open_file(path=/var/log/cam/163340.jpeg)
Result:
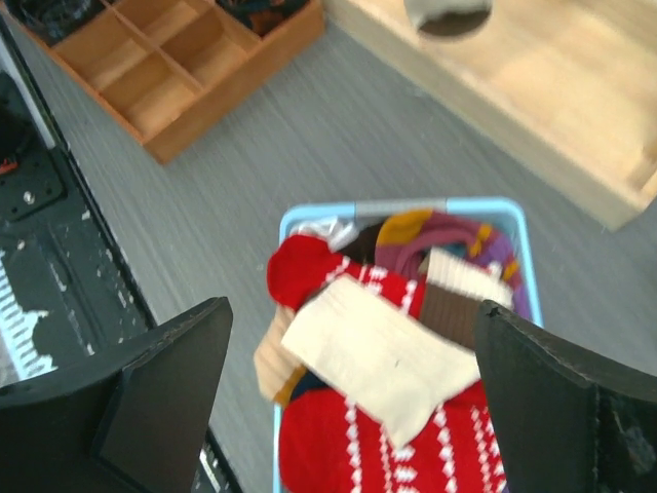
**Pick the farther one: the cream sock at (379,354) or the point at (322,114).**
The point at (322,114).

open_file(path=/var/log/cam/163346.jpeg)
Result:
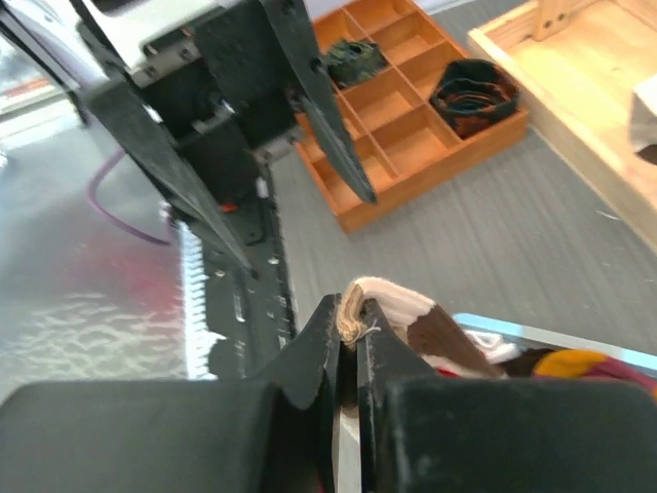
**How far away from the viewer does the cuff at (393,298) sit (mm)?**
Around 148 mm.

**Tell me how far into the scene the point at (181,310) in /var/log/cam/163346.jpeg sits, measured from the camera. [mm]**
Around 566 mm.

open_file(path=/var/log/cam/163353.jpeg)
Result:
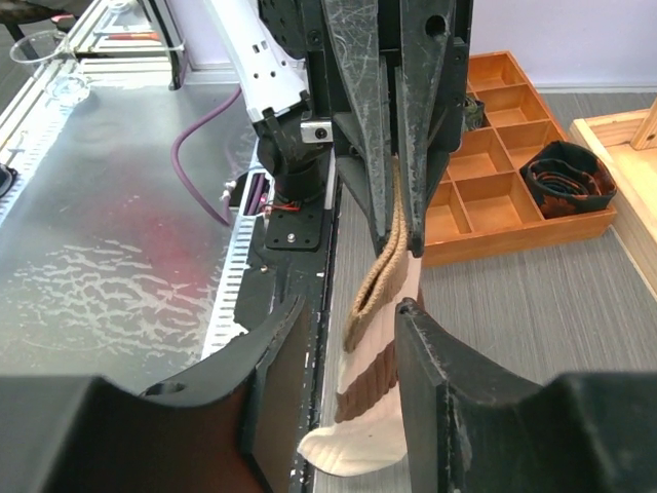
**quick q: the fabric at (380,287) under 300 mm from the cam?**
Yes.

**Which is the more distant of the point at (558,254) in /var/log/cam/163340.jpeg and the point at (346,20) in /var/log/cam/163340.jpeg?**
The point at (346,20) in /var/log/cam/163340.jpeg.

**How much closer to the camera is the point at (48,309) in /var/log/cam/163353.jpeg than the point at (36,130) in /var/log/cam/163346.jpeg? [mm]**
277 mm.

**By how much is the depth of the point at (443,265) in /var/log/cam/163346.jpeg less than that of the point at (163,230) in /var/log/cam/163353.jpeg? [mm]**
106 mm.

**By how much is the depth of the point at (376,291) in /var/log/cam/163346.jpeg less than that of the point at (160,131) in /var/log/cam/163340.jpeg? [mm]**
330 mm.

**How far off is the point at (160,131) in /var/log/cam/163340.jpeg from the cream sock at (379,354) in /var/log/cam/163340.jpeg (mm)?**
Around 327 mm.

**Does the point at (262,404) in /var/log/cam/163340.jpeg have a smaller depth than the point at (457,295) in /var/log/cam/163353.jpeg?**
Yes.

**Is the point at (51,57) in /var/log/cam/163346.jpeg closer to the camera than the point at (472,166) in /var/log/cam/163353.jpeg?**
No.

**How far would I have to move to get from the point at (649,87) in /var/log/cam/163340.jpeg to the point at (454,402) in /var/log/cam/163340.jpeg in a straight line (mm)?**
Around 440 mm.

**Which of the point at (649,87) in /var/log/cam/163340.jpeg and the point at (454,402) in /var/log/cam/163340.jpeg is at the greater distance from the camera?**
The point at (649,87) in /var/log/cam/163340.jpeg.

